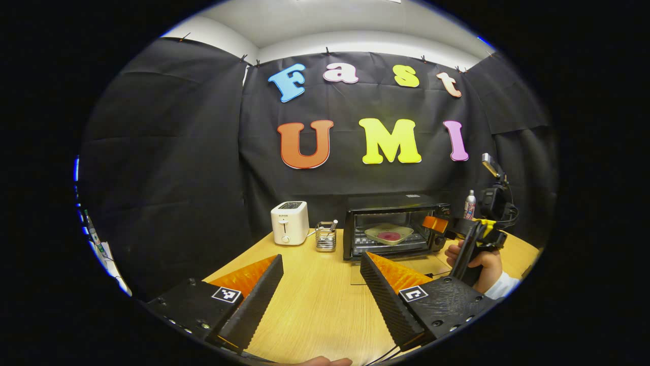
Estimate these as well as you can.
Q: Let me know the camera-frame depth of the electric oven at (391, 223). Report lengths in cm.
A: around 56.1 cm
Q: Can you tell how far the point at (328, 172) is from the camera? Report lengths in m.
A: around 0.834 m
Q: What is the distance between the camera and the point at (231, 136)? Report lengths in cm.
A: around 75.9 cm
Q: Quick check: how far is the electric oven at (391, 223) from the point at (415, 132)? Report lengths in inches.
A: around 24.3 in
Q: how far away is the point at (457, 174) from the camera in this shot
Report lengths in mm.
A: around 696 mm
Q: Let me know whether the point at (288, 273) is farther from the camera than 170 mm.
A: yes
